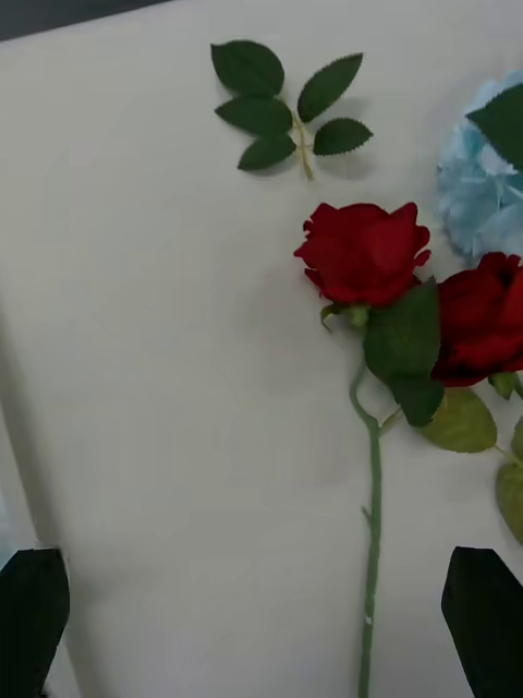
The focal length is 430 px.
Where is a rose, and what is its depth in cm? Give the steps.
Location: (363, 252)
Endpoints: (294, 255), (428, 255)
Size in the image = 428 − 294 = 134 px
Physical size ≈ 8.4 cm
Distance from the camera = focal length × physical size ÷ size in the image = 430 × 8.4 ÷ 134 = 27.0 cm
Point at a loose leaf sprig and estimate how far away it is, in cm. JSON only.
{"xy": [282, 106], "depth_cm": 32.9}
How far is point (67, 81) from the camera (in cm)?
33.0
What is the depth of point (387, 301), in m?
0.255
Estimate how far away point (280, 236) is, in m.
0.315
